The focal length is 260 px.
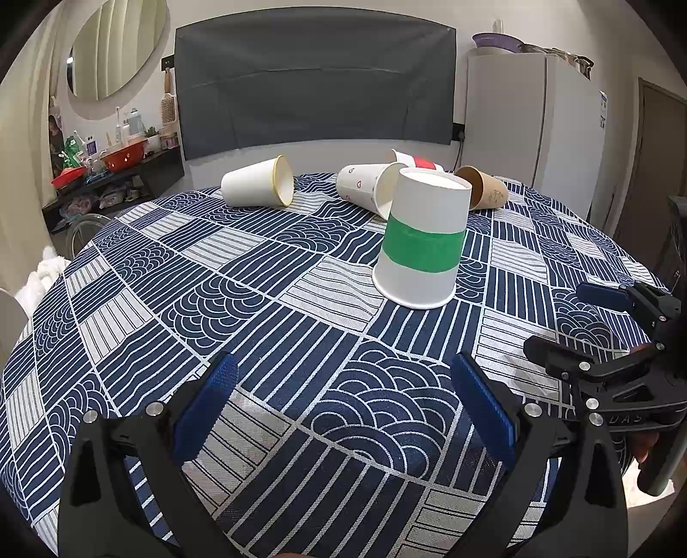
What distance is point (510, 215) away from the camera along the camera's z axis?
368mm

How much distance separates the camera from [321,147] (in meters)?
0.962

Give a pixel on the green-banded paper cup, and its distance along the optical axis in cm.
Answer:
(423, 241), 16.8 cm

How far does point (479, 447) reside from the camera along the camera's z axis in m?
0.105

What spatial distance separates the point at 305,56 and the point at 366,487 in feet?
3.724

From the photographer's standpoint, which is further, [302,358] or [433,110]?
[433,110]

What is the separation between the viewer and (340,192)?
35.0 centimetres

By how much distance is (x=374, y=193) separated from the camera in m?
0.285

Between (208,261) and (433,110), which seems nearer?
(208,261)

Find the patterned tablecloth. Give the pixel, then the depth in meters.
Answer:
[258, 301], 0.199 meters

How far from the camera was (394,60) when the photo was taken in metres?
0.780

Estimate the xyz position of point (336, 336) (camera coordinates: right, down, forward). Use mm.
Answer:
(-4, 38, 172)

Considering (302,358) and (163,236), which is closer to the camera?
(302,358)

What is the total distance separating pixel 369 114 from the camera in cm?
91.1

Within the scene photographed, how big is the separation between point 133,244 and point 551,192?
1.138 meters

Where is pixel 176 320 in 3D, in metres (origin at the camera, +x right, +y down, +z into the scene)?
(-0.130, 0.032, 0.176)

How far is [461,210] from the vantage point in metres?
0.158

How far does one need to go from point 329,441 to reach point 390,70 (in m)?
1.170

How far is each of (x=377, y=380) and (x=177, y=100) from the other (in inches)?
45.55
